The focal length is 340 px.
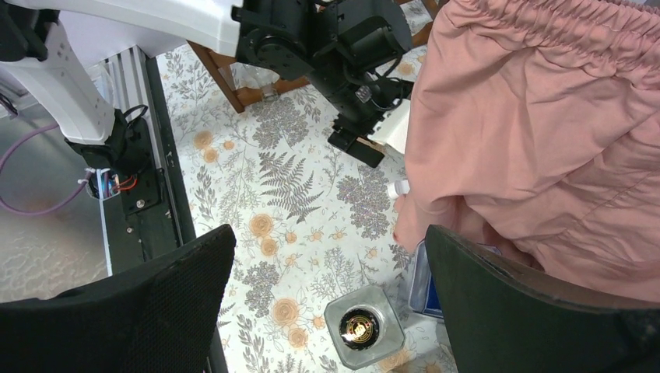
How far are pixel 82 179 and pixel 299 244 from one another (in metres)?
0.45

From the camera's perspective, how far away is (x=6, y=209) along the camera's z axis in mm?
650

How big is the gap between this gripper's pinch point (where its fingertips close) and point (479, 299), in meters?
0.07

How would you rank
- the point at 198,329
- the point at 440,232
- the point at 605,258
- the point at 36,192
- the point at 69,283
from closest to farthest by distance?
the point at 198,329
the point at 440,232
the point at 605,258
the point at 69,283
the point at 36,192

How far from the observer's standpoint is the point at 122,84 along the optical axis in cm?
72.2

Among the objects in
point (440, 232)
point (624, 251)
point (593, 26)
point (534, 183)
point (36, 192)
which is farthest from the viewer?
point (36, 192)

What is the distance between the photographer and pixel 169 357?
9.0cm

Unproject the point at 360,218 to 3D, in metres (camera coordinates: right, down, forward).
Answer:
(0.045, 0.047, 0.554)

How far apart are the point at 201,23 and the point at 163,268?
0.27 metres

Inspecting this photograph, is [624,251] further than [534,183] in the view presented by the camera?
Yes

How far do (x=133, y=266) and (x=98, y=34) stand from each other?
508mm

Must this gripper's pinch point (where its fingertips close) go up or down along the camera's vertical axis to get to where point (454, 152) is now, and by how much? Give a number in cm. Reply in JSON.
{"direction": "up", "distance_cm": 5.1}

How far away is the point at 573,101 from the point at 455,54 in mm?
85

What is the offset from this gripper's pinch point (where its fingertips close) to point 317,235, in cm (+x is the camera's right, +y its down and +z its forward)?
(-2.5, 5.6, 40.4)

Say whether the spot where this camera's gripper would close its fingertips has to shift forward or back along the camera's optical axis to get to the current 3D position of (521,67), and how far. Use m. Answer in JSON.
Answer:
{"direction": "forward", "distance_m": 0.083}

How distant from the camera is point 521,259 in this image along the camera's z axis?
420mm

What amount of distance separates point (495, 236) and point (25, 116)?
0.95 m

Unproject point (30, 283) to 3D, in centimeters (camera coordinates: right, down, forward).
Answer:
(-53.5, 16.4, 58.9)

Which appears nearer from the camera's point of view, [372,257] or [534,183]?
[534,183]

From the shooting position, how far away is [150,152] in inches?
25.16

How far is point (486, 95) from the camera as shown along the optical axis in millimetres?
262

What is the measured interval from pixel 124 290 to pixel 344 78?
324mm

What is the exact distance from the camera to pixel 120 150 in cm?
55.4

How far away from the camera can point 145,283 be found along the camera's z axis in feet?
0.27

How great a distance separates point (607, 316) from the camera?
0.171 feet

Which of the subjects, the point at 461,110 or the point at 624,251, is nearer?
the point at 461,110

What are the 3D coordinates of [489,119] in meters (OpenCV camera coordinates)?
(0.128, -0.058, 0.273)
